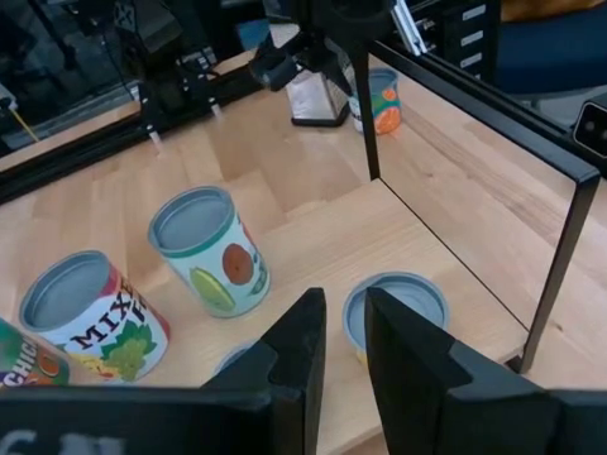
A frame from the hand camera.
What's the physical length of the can at column 86, row 310? about 10.2 cm
Compute the depth of the can at column 86, row 310 in camera coordinates. about 25.5 cm
